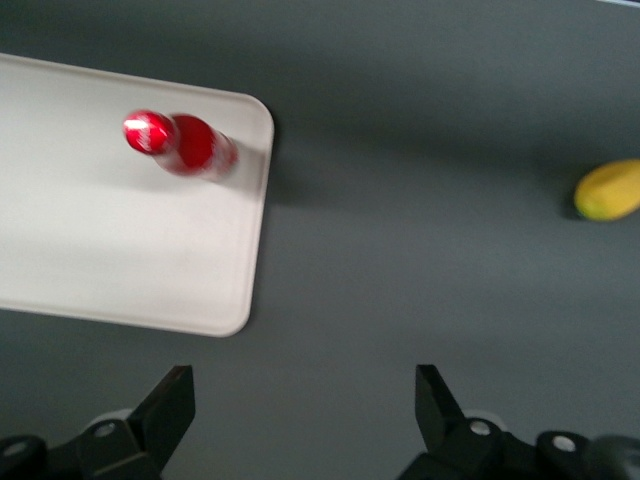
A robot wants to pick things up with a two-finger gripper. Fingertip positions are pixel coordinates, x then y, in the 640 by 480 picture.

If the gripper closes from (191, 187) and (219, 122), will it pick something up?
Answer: No

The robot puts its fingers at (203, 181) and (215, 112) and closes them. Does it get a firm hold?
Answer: No

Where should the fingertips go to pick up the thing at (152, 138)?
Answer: [[152, 172], [177, 105]]

